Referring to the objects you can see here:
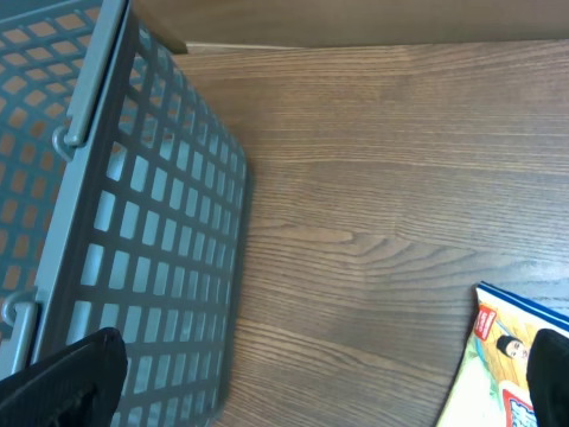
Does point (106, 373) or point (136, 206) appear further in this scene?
point (136, 206)

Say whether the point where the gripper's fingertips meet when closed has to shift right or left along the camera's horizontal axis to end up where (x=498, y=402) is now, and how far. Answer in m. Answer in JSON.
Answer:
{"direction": "right", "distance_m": 0.173}

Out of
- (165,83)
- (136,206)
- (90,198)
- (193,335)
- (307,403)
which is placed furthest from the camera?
(307,403)

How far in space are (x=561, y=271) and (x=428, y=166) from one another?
0.169 meters

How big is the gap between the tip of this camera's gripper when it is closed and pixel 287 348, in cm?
35.4

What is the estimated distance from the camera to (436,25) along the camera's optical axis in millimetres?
451

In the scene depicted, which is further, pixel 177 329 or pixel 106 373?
pixel 177 329

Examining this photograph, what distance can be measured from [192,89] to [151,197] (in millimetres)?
122

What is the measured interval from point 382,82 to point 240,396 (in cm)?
41.3

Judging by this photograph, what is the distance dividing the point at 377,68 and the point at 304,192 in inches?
7.44

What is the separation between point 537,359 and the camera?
3.19 inches

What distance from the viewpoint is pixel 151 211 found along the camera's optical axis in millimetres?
309

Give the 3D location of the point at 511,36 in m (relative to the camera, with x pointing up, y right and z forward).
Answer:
(0.207, 0.264, 0.423)

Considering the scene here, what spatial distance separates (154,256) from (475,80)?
1.294ft

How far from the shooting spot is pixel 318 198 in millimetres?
469

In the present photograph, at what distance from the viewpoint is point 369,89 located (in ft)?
1.592

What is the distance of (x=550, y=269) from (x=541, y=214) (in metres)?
0.056

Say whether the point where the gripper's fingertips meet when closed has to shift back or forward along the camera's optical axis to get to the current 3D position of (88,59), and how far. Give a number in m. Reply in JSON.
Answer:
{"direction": "forward", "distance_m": 0.155}

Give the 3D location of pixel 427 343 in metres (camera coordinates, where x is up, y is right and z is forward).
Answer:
(-0.129, 0.142, 0.371)

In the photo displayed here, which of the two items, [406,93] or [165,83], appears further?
[406,93]

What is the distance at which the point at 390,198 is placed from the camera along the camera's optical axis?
1.414 ft

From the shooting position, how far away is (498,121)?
0.405 m

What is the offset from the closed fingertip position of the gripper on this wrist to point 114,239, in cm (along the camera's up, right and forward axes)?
(1.6, -12.4, 18.0)

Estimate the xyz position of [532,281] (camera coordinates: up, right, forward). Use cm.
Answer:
(-6.6, 23.9, 34.8)

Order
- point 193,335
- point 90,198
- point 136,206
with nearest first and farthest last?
point 90,198, point 136,206, point 193,335

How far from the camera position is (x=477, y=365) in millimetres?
333

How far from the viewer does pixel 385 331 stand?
39.1 centimetres
